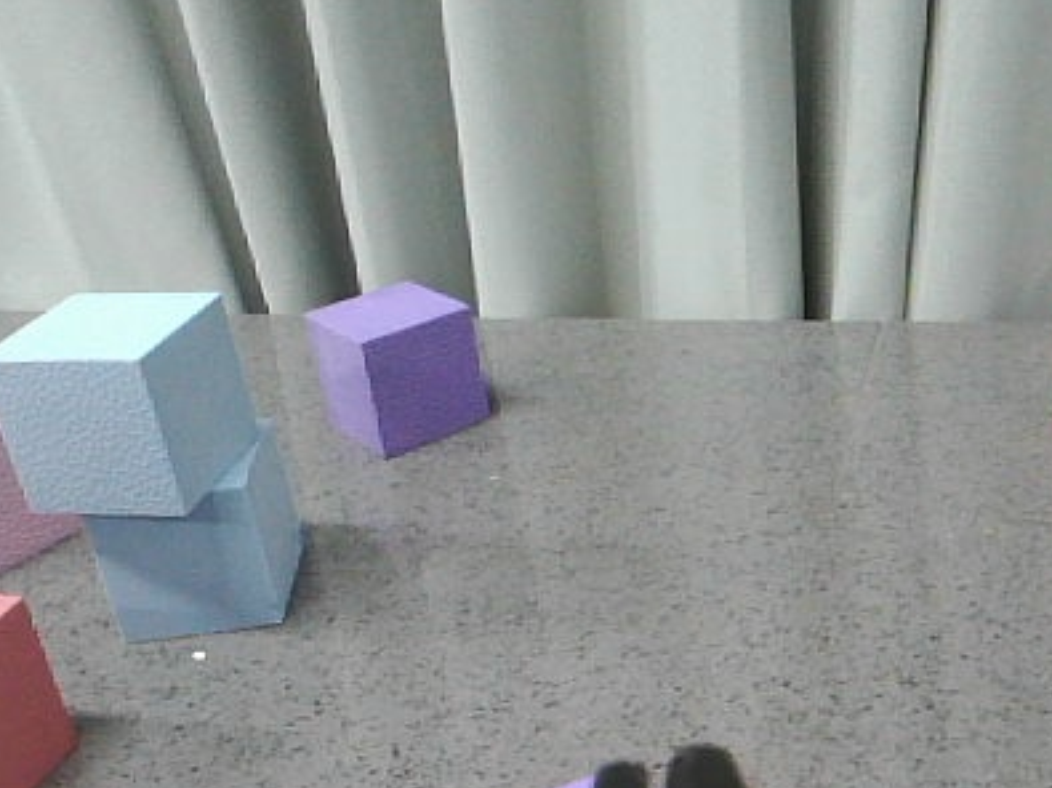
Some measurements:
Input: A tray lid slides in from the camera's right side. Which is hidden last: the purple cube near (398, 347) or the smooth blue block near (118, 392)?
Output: the smooth blue block
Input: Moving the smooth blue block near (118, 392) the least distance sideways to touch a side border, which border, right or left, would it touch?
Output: left
